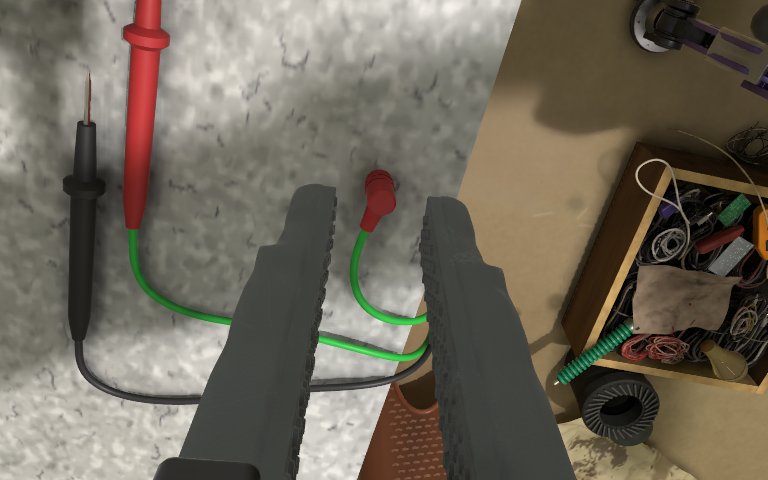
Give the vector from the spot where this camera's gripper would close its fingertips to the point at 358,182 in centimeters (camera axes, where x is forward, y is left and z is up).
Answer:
(5.9, 0.8, 1.6)

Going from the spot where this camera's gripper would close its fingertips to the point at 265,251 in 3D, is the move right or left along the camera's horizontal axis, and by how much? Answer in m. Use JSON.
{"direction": "left", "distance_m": 0.024}

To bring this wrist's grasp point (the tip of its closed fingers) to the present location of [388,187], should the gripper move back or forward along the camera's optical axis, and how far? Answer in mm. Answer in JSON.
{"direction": "forward", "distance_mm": 45}

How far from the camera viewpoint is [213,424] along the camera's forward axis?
82 millimetres

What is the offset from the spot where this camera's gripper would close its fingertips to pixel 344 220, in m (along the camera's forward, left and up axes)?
(0.067, 0.014, 0.001)

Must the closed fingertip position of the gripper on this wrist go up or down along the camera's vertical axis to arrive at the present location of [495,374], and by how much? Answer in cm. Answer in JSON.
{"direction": "down", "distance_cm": 2.8}

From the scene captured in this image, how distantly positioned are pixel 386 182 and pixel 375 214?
0.49 inches

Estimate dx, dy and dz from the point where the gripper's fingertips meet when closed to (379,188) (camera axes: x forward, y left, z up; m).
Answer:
(0.043, 0.000, 0.012)

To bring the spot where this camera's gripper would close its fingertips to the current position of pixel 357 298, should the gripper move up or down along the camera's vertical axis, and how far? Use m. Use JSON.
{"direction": "down", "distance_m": 0.029}

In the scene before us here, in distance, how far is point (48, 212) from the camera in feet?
0.77

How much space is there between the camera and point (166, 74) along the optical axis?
0.687 feet

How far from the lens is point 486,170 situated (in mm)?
1019

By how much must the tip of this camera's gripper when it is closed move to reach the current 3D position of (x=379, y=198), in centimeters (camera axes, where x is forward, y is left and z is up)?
(4.3, 0.0, 0.8)

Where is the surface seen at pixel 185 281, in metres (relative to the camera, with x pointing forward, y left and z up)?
(0.248, 0.083, -0.017)

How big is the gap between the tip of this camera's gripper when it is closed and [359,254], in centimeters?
6.2

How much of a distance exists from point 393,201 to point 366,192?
1.2 cm

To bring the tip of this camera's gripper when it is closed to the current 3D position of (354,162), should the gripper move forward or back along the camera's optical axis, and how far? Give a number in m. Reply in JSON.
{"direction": "forward", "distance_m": 0.056}

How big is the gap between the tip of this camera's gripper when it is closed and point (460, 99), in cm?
6.9

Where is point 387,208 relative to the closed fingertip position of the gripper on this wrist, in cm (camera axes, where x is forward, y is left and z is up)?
(4.5, -0.3, 0.5)
